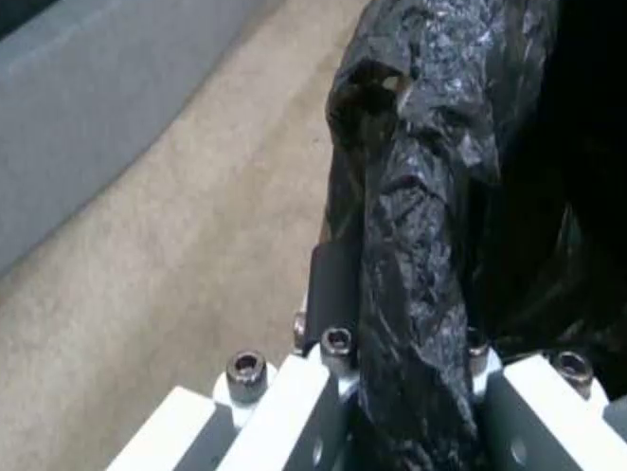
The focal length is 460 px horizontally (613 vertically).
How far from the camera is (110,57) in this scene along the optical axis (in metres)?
0.540

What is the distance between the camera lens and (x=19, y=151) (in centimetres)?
48.5

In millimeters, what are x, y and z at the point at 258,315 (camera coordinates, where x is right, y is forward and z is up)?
(-63, 543, -69)

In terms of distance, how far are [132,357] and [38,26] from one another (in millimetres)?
267

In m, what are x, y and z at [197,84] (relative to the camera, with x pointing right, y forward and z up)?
(-0.174, 0.706, 0.171)

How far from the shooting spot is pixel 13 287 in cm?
53.1

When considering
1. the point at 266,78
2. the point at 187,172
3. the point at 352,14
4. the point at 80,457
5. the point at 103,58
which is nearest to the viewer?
the point at 80,457

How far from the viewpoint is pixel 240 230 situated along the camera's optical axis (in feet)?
1.968

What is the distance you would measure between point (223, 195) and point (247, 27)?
0.299 m

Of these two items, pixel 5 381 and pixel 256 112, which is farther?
pixel 256 112

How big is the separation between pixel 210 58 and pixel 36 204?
0.988ft

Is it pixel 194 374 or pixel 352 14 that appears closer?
pixel 194 374

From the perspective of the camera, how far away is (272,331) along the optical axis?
0.535m

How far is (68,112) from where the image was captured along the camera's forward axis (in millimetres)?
519

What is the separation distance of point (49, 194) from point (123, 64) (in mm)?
141

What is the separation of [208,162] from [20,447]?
12.98 inches

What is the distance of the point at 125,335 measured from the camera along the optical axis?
51.7 centimetres

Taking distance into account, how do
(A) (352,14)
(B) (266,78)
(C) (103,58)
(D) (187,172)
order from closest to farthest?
(C) (103,58)
(D) (187,172)
(B) (266,78)
(A) (352,14)

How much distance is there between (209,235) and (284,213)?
9.9 centimetres

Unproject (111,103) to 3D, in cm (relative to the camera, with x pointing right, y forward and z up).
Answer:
(-24.2, 56.7, 11.9)

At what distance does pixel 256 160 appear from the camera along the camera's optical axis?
2.177 ft

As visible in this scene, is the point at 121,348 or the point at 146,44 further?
the point at 146,44

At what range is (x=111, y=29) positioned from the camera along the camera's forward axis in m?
0.530
